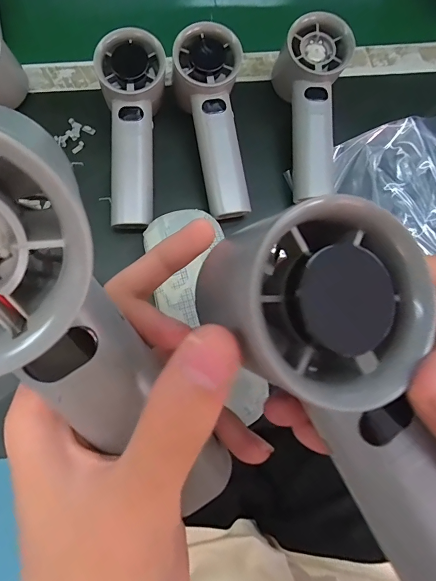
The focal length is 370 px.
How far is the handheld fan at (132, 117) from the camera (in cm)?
31.0
